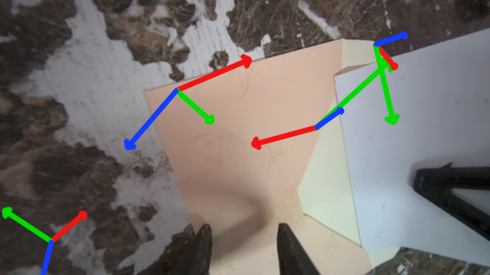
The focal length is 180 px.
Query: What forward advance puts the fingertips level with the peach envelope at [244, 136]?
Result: 2.3 cm.
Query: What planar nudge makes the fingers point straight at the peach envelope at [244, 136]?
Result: Needs 0.1 cm right and 4.1 cm up to point at the peach envelope at [244, 136].
